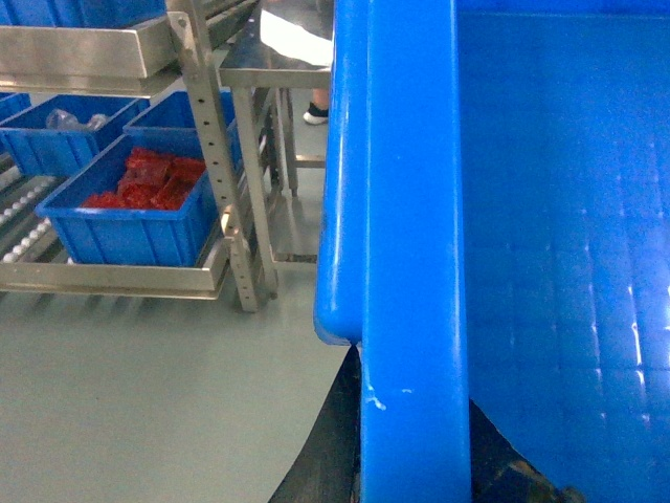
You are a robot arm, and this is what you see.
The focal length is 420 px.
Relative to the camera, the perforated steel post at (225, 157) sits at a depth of 97 centimeters.
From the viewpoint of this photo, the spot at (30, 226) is 127 centimeters away.
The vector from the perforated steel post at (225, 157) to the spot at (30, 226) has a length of 76 centimeters.
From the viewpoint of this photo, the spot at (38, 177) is 148 centimeters away.
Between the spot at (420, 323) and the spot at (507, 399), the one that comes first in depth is the spot at (420, 323).
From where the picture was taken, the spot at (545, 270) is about 22 centimeters away.
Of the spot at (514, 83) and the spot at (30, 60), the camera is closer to the spot at (514, 83).
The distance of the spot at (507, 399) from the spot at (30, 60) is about 87 centimeters.
